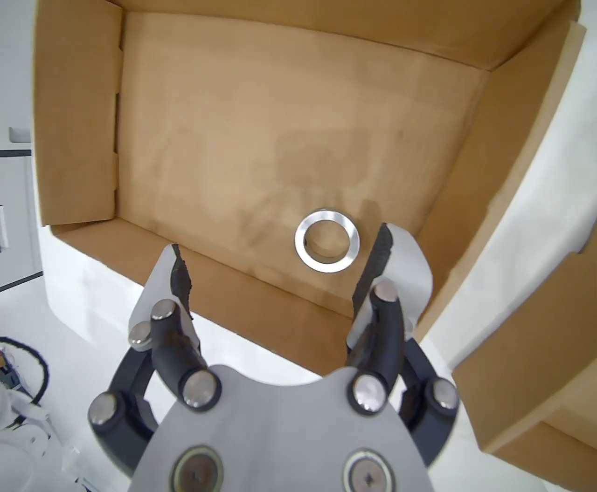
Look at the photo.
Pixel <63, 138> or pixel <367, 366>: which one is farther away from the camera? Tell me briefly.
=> Pixel <63, 138> is the farther one.
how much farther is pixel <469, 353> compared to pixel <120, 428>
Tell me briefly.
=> Around 11.9 cm deeper.
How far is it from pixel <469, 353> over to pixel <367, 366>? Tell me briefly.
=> Roughly 18.6 cm.
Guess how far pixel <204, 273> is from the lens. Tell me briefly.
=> Estimated at 21.1 cm.
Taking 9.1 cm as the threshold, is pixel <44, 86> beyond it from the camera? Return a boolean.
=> true
